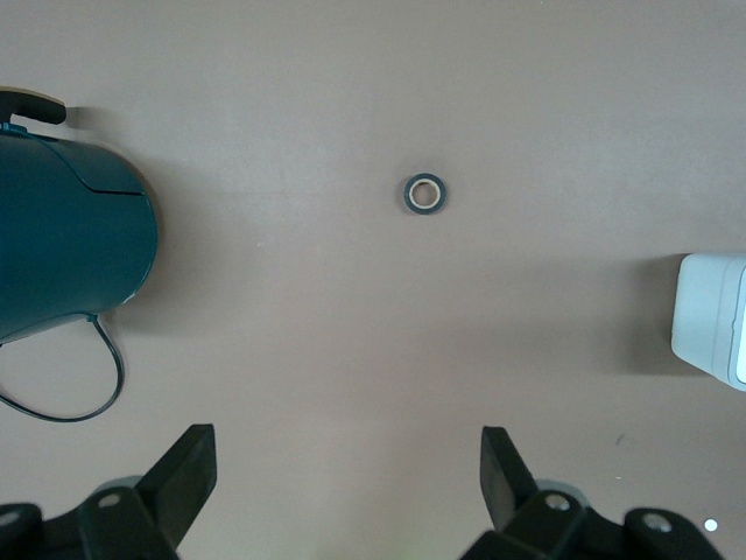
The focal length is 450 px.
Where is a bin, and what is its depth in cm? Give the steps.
Position in the image: (713, 321)
Endpoints: (708, 254), (708, 373)
Span in pixels = 373 - 254 = 119 px
True span ≈ 14.1 cm
Depth = focal length * true span / span in pixels = 450 * 14.1 / 119 = 53.3 cm
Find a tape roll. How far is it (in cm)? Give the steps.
Position in the image: (424, 195)
Endpoints: (403, 193), (447, 193)
Span in pixels = 447 - 403 = 44 px
True span ≈ 5.5 cm
Depth = focal length * true span / span in pixels = 450 * 5.5 / 44 = 56.2 cm
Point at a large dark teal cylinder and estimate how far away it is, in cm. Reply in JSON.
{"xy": [65, 233], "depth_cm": 44.4}
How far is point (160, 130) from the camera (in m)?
0.596
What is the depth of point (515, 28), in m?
0.558
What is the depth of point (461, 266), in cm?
60.4
